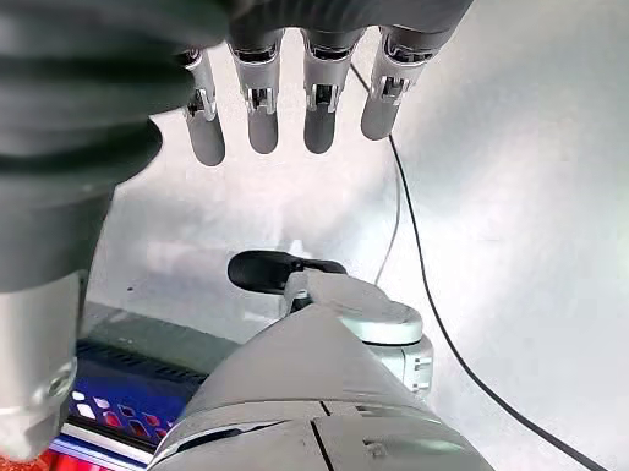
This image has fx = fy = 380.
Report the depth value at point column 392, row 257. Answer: Roughly 62 centimeters.
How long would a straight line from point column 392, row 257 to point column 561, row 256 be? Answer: approx 24 centimeters
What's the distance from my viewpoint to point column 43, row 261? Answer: Point column 43, row 261 sits about 4 centimeters away.
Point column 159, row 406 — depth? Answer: Close to 35 centimeters.
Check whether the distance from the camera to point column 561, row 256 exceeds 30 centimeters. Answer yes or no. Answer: yes
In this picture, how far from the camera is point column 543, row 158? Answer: 61 centimeters or so.
